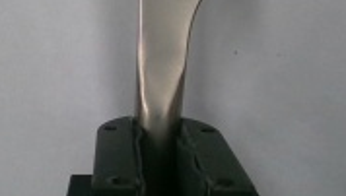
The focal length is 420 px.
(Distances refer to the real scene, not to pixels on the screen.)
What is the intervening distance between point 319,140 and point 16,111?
3.44 inches

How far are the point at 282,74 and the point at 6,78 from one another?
0.262 ft

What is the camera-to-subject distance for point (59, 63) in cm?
12.1

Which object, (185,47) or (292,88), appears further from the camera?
(292,88)

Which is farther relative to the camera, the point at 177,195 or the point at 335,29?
the point at 335,29

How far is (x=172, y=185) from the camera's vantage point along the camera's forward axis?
0.313 ft

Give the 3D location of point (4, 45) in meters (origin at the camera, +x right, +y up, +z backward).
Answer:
(-0.050, 0.016, -0.120)

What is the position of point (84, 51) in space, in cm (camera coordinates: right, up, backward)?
(-2.6, 1.4, -12.2)

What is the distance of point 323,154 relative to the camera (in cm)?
12.6

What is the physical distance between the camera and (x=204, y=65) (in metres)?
0.12

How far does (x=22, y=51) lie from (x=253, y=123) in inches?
2.76

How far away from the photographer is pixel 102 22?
0.403 feet

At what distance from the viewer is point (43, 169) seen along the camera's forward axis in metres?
0.12

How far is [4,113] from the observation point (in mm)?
119

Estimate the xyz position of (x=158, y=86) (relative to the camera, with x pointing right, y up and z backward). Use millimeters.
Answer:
(-4, 3, -95)

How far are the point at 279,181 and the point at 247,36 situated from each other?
4.2 centimetres

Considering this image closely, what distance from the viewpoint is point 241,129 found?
0.408ft

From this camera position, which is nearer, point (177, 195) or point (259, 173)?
point (177, 195)

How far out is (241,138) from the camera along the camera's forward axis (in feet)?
0.41

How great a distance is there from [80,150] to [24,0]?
1.86 inches
